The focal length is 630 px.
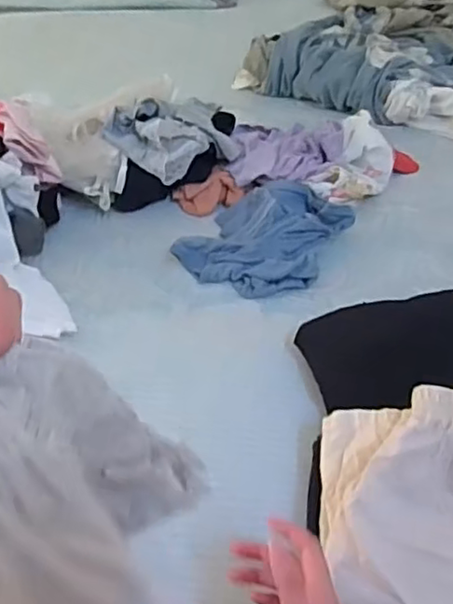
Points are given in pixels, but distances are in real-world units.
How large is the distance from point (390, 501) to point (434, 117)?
857 mm

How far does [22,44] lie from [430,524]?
1.345 m

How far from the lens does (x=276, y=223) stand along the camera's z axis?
0.889 m

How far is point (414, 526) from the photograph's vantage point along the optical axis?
51.5 cm

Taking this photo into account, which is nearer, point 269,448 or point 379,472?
point 379,472

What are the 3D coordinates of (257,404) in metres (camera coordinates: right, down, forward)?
(0.035, 0.115, 0.711)

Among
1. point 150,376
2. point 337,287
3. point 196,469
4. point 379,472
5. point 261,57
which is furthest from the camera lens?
point 261,57

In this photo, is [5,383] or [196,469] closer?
[5,383]

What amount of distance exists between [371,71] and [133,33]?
0.657 m

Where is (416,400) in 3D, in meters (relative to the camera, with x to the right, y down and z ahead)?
(0.163, 0.085, 0.547)

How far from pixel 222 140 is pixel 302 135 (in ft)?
0.443

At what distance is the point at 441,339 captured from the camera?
70.3cm

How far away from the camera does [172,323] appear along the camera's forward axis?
80.7 cm

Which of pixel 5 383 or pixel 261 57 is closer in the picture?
pixel 5 383

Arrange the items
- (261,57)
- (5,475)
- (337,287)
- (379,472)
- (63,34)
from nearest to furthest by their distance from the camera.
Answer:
(5,475)
(379,472)
(337,287)
(261,57)
(63,34)

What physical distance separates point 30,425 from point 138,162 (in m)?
0.726

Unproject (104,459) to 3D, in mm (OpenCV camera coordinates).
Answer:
(-59, 77, 308)

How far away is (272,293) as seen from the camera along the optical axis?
83.7 centimetres

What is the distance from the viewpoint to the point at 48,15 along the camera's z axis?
64.33 inches

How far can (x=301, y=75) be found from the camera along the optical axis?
4.055 ft

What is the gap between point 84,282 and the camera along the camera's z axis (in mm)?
865

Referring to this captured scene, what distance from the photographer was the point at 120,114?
38.76 inches

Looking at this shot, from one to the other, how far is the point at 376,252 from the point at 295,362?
0.253 metres
